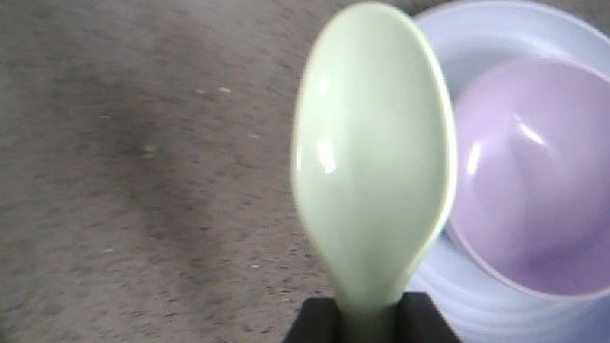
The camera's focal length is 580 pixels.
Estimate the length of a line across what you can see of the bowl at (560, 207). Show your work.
Real size ≈ 13.0 cm
Opposite edges: (555, 299), (569, 61)
Apparent size = √((569 − 555)² + (299 − 61)²) = 238 px
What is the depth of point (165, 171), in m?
0.326
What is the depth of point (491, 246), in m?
0.344
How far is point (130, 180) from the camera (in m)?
0.321
